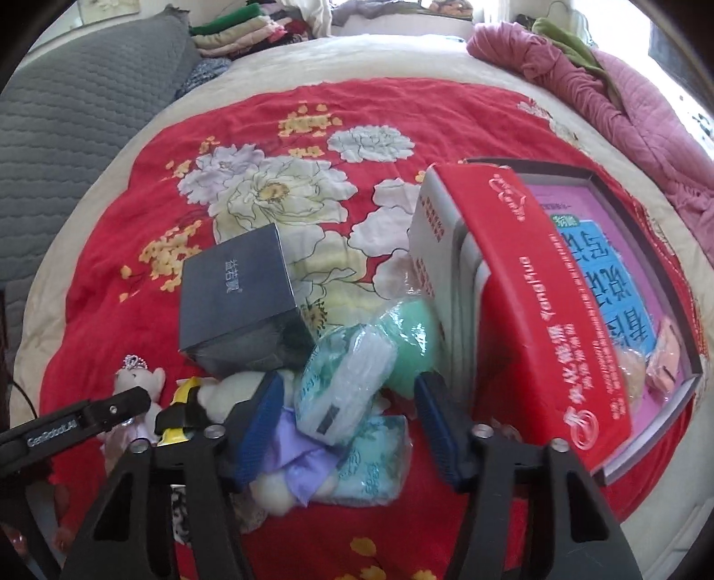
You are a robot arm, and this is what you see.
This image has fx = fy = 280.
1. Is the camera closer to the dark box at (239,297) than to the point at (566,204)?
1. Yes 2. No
1
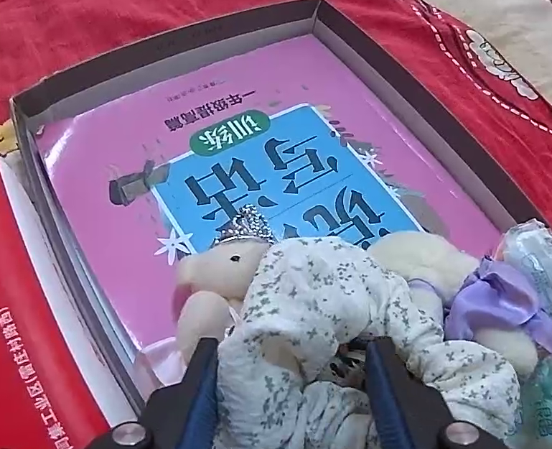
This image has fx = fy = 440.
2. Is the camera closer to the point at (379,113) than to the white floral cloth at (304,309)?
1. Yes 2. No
2
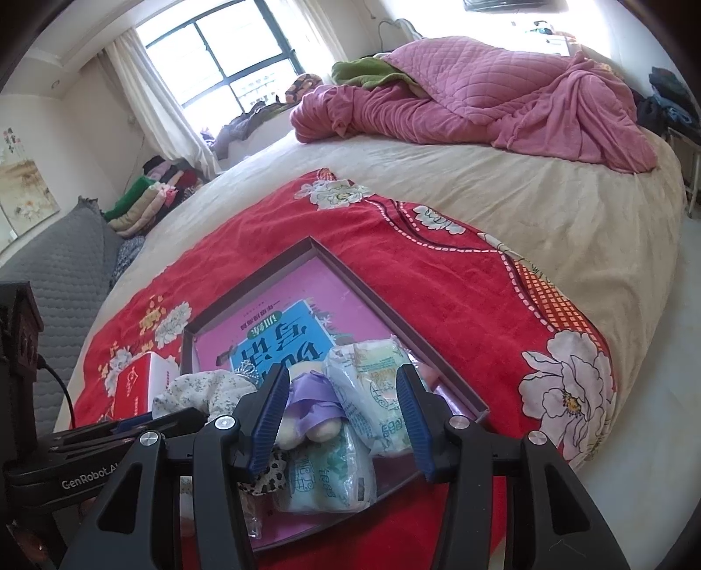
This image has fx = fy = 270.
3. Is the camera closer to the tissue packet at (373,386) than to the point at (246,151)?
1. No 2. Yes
2
